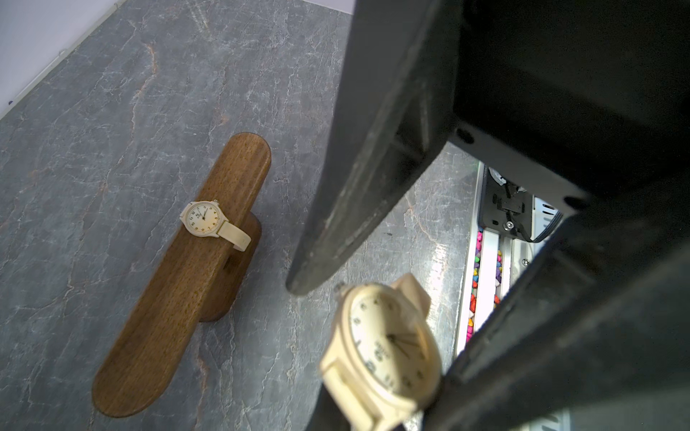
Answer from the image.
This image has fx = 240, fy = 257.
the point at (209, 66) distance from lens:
41.8 centimetres
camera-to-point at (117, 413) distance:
18.2 centimetres
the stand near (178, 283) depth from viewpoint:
21.5 centimetres
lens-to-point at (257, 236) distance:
31.3 centimetres
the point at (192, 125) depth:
37.4 centimetres
